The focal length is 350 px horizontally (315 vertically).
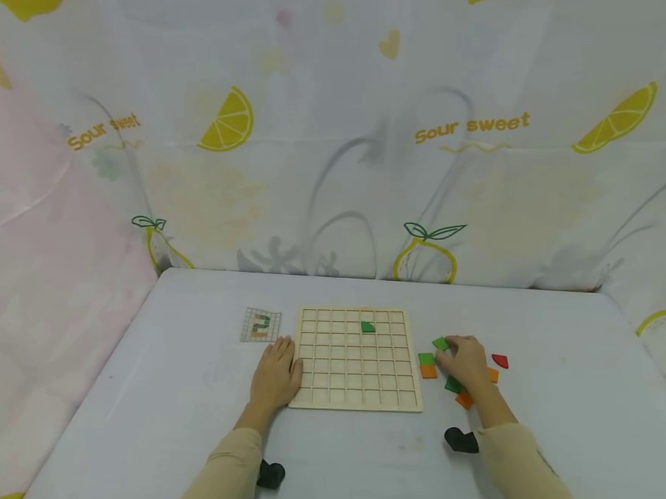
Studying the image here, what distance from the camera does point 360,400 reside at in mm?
566

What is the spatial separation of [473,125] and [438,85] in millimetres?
93

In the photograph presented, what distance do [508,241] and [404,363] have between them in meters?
0.322

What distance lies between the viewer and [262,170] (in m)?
0.611

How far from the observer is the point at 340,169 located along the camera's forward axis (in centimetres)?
59.8

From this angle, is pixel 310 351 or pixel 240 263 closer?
pixel 310 351

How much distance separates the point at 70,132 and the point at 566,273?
37.45 inches

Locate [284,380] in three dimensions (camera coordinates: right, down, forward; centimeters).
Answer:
(-7.7, 23.2, 55.5)

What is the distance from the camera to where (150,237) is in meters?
0.767

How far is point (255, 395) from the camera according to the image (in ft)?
1.764

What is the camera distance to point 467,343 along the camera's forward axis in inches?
22.95

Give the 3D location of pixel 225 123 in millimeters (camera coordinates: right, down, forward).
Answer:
(-166, -216, 543)

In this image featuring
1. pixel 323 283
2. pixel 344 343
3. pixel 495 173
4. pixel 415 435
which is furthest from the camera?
pixel 323 283

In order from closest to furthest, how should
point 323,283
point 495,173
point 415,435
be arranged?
point 415,435 < point 495,173 < point 323,283

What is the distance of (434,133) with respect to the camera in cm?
54.6

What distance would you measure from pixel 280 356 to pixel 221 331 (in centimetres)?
13.6

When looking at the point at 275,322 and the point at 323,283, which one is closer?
the point at 275,322

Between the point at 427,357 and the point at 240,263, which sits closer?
the point at 427,357

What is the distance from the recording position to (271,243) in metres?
0.731

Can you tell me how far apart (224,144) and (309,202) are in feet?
0.591

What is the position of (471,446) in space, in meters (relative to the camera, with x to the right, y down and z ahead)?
(0.184, 0.293, 0.467)

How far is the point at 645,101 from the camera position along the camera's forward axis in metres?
0.486

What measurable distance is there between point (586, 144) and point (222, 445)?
690 millimetres
